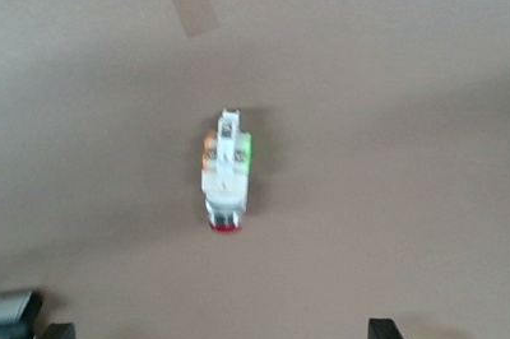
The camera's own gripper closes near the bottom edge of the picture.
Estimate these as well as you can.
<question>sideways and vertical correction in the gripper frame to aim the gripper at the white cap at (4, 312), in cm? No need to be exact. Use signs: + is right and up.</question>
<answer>(-19, -9)</answer>
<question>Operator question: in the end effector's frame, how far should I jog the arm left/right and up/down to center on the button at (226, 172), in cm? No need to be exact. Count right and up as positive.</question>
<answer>(-1, 3)</answer>
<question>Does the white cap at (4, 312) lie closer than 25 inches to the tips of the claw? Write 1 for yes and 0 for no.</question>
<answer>1</answer>
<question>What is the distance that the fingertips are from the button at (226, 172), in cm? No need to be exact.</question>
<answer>17</answer>
